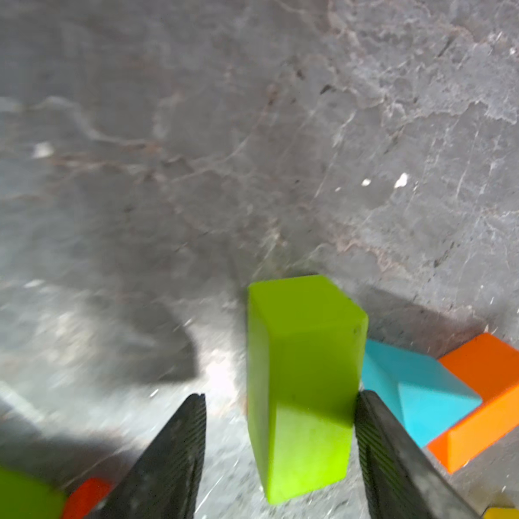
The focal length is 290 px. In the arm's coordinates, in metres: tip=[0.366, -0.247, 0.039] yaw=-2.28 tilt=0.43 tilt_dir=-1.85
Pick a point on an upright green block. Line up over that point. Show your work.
Upright green block: pixel (304, 382)
Spot straight below the gripper: (281, 415)
Error right in the image ~ 0.003 m
Error up in the image ~ 0.018 m
Image right, in the arm's axes = (cos(yaw), sin(yaw)) = (cos(-2.28), sin(-2.28)) = (-0.651, -0.759)
Image up, in the arm's axes = (-sin(yaw), cos(yaw)) = (0.759, -0.651)
Move = error right * image right + error up * image up = 0.003 * (-0.651, -0.759) + 0.018 * (0.759, -0.651) = (0.012, -0.014) m
Goal = tip + move = (0.366, -0.247) + (0.012, -0.014) = (0.378, -0.261) m
Length of the move = sqrt(0.012**2 + (-0.014)**2) = 0.018 m
Already lined up (within 0.02 m)? 0.018 < 0.02, so yes
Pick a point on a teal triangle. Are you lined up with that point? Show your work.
Teal triangle: pixel (417, 395)
Spot straight below the gripper: (281, 415)
Error right in the image ~ 0.048 m
Error up in the image ~ 0.000 m
Image right, in the arm's axes = (cos(yaw), sin(yaw)) = (cos(-2.28), sin(-2.28)) = (-0.651, -0.759)
Image up, in the arm's axes = (-sin(yaw), cos(yaw)) = (0.759, -0.651)
Move = error right * image right + error up * image up = 0.048 * (-0.651, -0.759) + 0.000 * (0.759, -0.651) = (-0.031, -0.036) m
Goal = tip + move = (0.366, -0.247) + (-0.031, -0.036) = (0.335, -0.283) m
Length of the move = sqrt((-0.031)**2 + (-0.036)**2) = 0.048 m
Lined up (within 0.02 m)? 0.048 >= 0.02, so no
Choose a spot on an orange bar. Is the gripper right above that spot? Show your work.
Orange bar: pixel (495, 395)
Spot straight below the gripper: (281, 415)
Error right in the image ~ 0.097 m
Error up in the image ~ -0.018 m, after correcting for the viewing angle (in raw pixels, the point is above the landing spot)
Image right, in the arm's axes = (cos(yaw), sin(yaw)) = (cos(-2.28), sin(-2.28)) = (-0.651, -0.759)
Image up, in the arm's axes = (-sin(yaw), cos(yaw)) = (0.759, -0.651)
Move = error right * image right + error up * image up = 0.097 * (-0.651, -0.759) + (-0.018) * (0.759, -0.651) = (-0.077, -0.062) m
Goal = tip + move = (0.366, -0.247) + (-0.077, -0.062) = (0.289, -0.309) m
Length of the move = sqrt((-0.077)**2 + (-0.062)**2) = 0.099 m
Lined up (within 0.02 m)? 0.099 >= 0.02, so no
